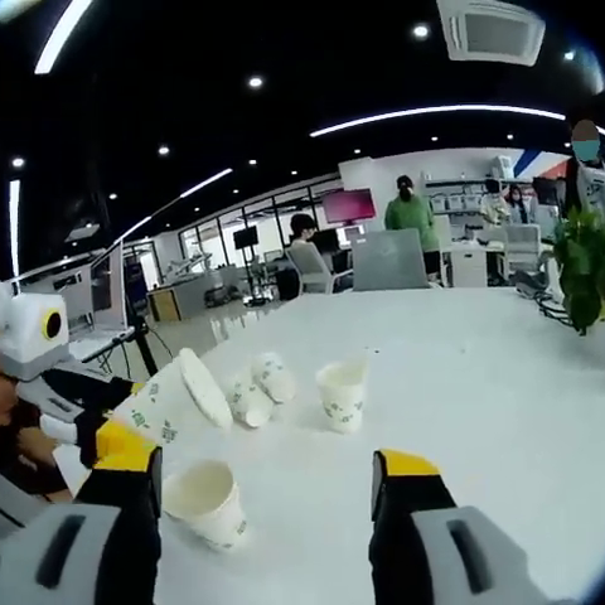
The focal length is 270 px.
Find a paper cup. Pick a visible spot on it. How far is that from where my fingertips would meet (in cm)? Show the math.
Where the fingertips would meet: pixel (287, 431), depth ≈ 12.8 cm
Paper cup: pixel (270, 372), depth ≈ 47.0 cm
Forward = object depth - fingertip depth = 47.0 - 12.8 = 34.2 cm
Right of the fingertips ≈ -0.2 cm
Down from the fingertips ≈ 3.3 cm
Distance = √(forward² + right² + down²) = √(34.2² + (-0.2)² + 3.3²) = 34.4 cm
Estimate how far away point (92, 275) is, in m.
0.797
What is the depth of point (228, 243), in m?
5.567
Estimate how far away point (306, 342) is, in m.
0.719
